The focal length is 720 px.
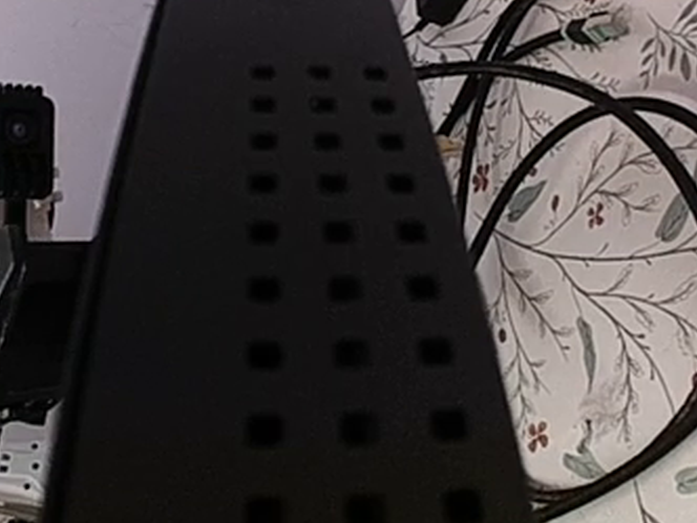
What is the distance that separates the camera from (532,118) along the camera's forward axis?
38.4 centimetres

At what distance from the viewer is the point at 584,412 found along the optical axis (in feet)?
0.961

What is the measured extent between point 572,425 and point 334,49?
0.864 ft

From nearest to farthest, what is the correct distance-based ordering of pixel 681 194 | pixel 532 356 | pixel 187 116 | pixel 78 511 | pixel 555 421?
1. pixel 78 511
2. pixel 187 116
3. pixel 681 194
4. pixel 555 421
5. pixel 532 356

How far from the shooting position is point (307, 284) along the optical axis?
0.052 m

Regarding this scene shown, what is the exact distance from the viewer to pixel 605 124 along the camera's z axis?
1.065 ft

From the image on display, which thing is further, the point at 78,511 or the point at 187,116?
the point at 187,116

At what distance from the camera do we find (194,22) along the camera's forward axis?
2.77 inches

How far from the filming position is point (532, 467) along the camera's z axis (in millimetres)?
312

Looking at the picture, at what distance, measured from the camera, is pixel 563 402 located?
30.5 centimetres

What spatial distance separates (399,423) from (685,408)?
0.234m

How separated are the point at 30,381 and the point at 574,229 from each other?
25.2cm

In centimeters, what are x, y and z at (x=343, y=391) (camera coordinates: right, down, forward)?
(0.0, 0.9, 4.7)

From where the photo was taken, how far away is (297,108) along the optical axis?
0.064 metres

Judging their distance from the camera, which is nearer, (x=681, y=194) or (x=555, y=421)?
(x=681, y=194)

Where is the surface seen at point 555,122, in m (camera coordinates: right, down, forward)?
(0.110, -0.071, 0.362)

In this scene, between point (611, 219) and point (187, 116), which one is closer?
point (187, 116)

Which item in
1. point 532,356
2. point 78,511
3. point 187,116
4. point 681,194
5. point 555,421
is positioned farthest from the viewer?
point 532,356

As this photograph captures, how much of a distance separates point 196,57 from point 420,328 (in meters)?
0.036

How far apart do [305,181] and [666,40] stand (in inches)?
11.64

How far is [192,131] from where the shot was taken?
0.198ft

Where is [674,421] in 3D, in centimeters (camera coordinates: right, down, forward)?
(12.0, 5.9, 24.1)

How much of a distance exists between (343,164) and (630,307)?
255mm
